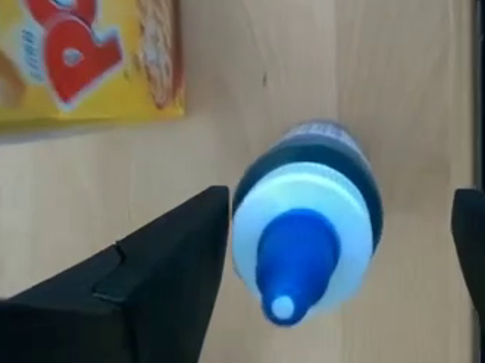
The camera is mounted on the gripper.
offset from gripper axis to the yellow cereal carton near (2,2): 2.5in left; 1.9in up
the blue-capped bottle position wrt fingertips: 0.3in left; 0.5in up; 0.8in back
